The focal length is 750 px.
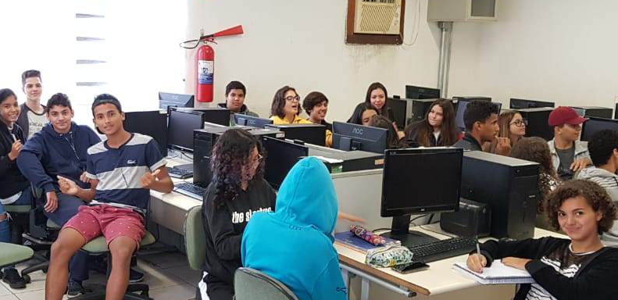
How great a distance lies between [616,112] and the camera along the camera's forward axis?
604 cm

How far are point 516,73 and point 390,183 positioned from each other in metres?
5.25

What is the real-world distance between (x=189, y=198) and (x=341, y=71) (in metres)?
3.75

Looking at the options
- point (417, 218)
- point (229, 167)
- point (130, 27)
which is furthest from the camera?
point (130, 27)

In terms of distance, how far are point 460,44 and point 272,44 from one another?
241 centimetres

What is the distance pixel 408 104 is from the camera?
6.82 m

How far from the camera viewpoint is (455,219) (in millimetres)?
3373

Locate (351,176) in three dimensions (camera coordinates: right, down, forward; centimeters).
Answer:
(19, 12, 330)

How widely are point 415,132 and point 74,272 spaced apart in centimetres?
247

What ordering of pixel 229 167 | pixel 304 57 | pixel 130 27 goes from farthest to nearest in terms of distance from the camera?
pixel 304 57, pixel 130 27, pixel 229 167

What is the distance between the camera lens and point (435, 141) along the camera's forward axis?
512 cm

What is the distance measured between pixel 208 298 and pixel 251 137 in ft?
2.17

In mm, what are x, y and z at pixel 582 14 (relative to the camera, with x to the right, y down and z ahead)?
(2599, -1286, 7370)

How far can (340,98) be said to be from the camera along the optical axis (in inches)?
296

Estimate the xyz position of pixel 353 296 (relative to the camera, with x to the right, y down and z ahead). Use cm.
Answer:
(18, 61, 307)

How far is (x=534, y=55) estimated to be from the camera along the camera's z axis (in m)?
7.82

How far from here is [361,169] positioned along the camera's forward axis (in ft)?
11.1

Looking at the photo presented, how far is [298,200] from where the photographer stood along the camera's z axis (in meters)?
2.41

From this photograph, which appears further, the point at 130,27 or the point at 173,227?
the point at 130,27

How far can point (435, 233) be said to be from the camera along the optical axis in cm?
341

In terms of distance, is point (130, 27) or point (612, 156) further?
point (130, 27)

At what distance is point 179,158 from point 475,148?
6.50 feet

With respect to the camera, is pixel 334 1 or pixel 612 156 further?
pixel 334 1
